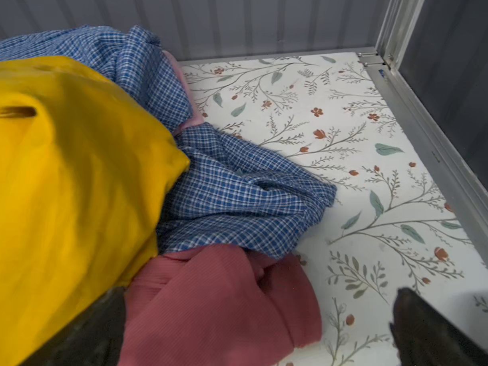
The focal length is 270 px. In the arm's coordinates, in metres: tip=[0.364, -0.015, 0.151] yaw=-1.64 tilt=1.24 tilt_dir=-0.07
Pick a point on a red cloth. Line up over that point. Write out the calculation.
Red cloth: at (224, 309)
Spot straight below the gripper: (259, 362)
Offset right in the image ≈ -0.023 m
Offset up in the image ≈ 0.025 m
Image right, in the arm's axes = (cos(yaw), sin(yaw)) = (cos(-1.64), sin(-1.64)) = (-0.069, -0.998)
Image up, in the arm's axes = (-sin(yaw), cos(yaw)) = (0.998, -0.069)
Move = offset right * image right + offset up * image up = -0.023 * (-0.069, -0.998) + 0.025 * (0.998, -0.069) = (0.027, 0.021) m
New position = tip + move = (0.364, -0.015) + (0.027, 0.021) = (0.391, 0.006) m
Distance to move = sqrt(0.027^2 + 0.021^2) = 0.034 m
Lined up to begin with (within 0.02 m)? 0.034 >= 0.02, so no
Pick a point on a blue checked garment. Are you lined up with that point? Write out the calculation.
Blue checked garment: at (246, 199)
Spot straight below the gripper: (259, 362)
Offset right in the image ≈ -0.009 m
Offset up in the image ≈ 0.094 m
Image right, in the arm's axes = (cos(yaw), sin(yaw)) = (cos(-1.64), sin(-1.64)) = (-0.069, -0.998)
Image up, in the arm's axes = (-sin(yaw), cos(yaw)) = (0.998, -0.069)
Move = offset right * image right + offset up * image up = -0.009 * (-0.069, -0.998) + 0.094 * (0.998, -0.069) = (0.094, 0.002) m
New position = tip + move = (0.364, -0.015) + (0.094, 0.002) = (0.458, -0.013) m
Distance to move = sqrt(0.094^2 + 0.002^2) = 0.094 m
Lined up (within 0.02 m)? 0.094 >= 0.02, so no
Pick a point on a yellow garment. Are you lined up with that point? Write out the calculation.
Yellow garment: at (35, 167)
Spot straight below the gripper: (259, 362)
Offset right in the image ≈ -0.099 m
Offset up in the image ≈ 0.049 m
Image right, in the arm's axes = (cos(yaw), sin(yaw)) = (cos(-1.64), sin(-1.64)) = (-0.069, -0.998)
Image up, in the arm's axes = (-sin(yaw), cos(yaw)) = (0.998, -0.069)
Move = offset right * image right + offset up * image up = -0.099 * (-0.069, -0.998) + 0.049 * (0.998, -0.069) = (0.056, 0.095) m
New position = tip + move = (0.364, -0.015) + (0.056, 0.095) = (0.420, 0.080) m
Distance to move = sqrt(0.056^2 + 0.095^2) = 0.110 m
Lined up (within 0.02 m)? 0.110 >= 0.02, so no
